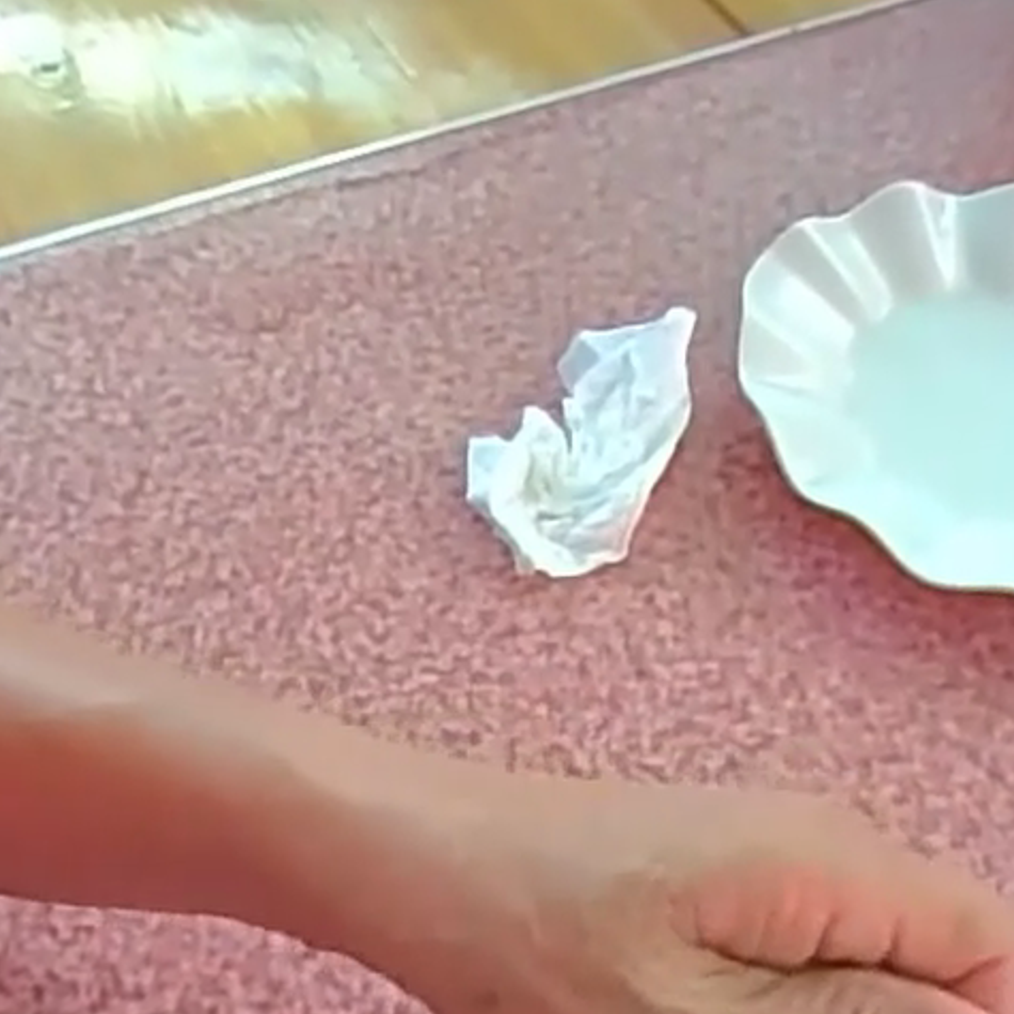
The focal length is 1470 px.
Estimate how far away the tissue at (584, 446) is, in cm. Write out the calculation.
Edges: (696, 314), (489, 521)
True size ≈ 9.6 cm
Size in the image = √((696 − 489)² + (521 − 314)²) = 293 px
Distance from the camera = focal length × true size ÷ size in the image = 1470 × 9.6 ÷ 293 = 48.2 cm
